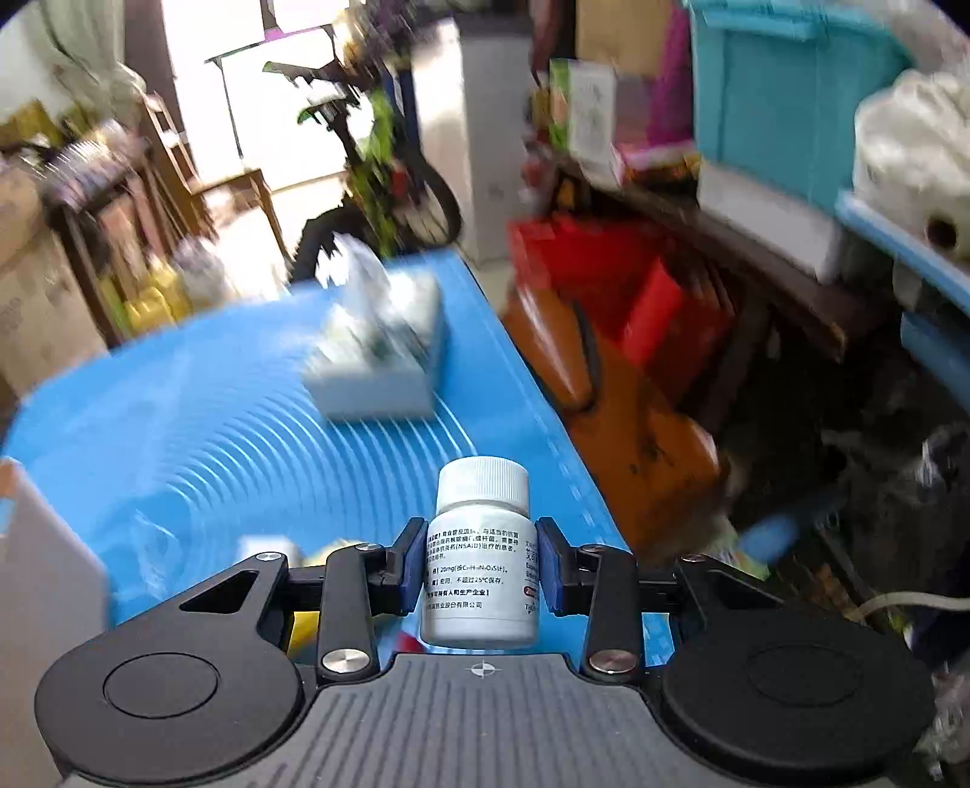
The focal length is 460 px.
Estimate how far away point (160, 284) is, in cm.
124.1
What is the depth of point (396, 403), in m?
0.31
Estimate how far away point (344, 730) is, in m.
0.04
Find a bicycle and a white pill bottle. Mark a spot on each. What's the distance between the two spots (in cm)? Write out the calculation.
Bicycle: at (379, 198), depth ≈ 80.8 cm
White pill bottle: at (483, 554), depth ≈ 11.0 cm
Offset across the image ≈ 53.4 cm
Depth offset = 80.8 - 11.0 = 69.8 cm
Distance = √(offset across the image² + depth offset²) = √(53.4² + 69.8²) = 87.9 cm
